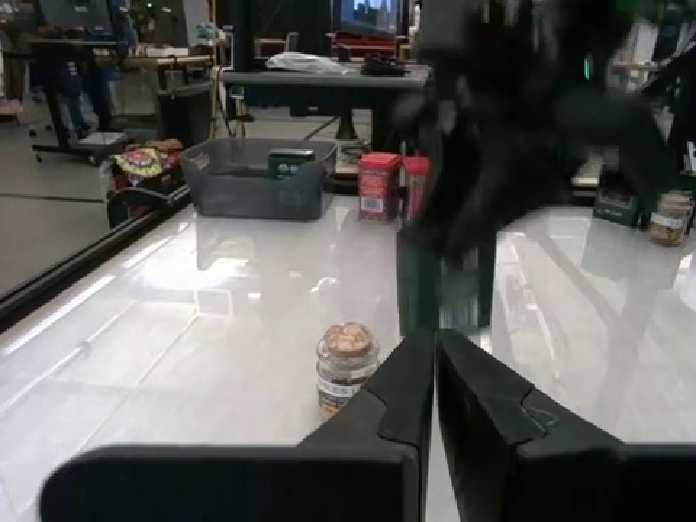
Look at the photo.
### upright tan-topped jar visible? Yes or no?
Yes.

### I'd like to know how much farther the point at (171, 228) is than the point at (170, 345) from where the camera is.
Approximately 229 millimeters.

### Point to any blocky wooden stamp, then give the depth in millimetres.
No blocky wooden stamp in view, so I can't say.

